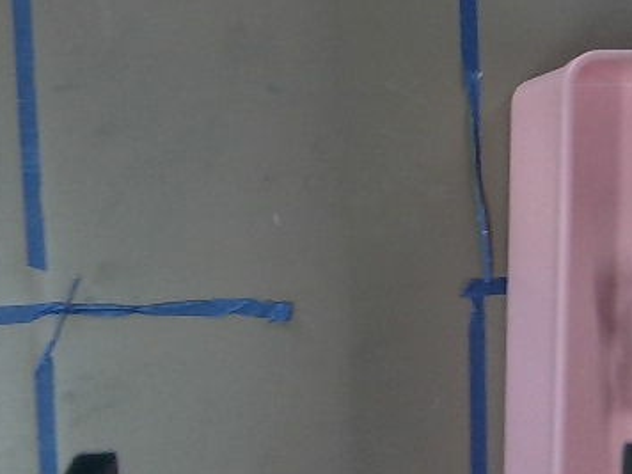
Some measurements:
1. Okay, how far behind the spot at pixel x=554, y=375 does the spot at pixel x=308, y=363 sit in m?
~0.089 m
2. For this image, determine the depth of the spot at pixel x=345, y=199. Give it in m.
~0.447 m
3. Give the 3D distance separating the spot at pixel x=389, y=373 and the spot at pixel x=38, y=471. Give it in m.
~0.198 m
